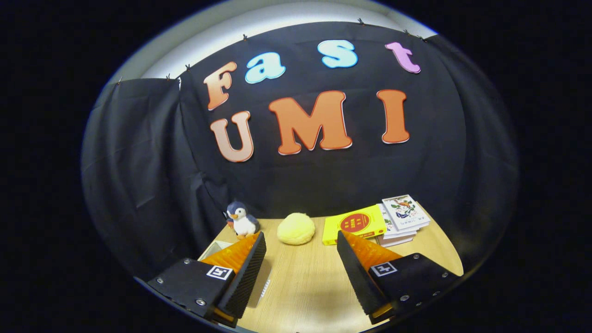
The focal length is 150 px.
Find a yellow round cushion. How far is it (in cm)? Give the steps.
Position in the image: (297, 225)
Opposite edges: (277, 228), (315, 228)
Apparent size = 315 - 277 = 38 px
True size: about 15.9 cm
Depth = focal length * true size / apparent size = 150 * 15.9 / 38 = 62.8 cm
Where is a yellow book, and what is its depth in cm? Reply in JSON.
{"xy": [360, 222], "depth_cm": 57.6}
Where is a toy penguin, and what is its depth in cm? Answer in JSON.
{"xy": [241, 221], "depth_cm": 66.9}
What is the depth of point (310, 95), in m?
0.621
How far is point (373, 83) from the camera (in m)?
0.537
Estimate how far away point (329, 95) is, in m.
0.602
